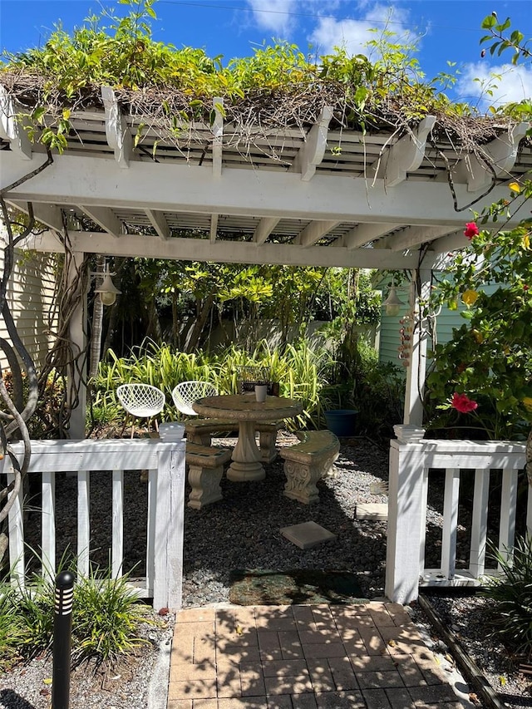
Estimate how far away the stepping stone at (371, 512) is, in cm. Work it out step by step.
Edges: (354, 511), (388, 512)
Real span ≈ 29.3 cm
Span in the image = √((388 - 354)² + (512 - 511)²) = 34 px
Focal length ≈ 470 px
Depth = focal length × real span / span in the image = 470 × 29.3 / 34 = 405.0 cm
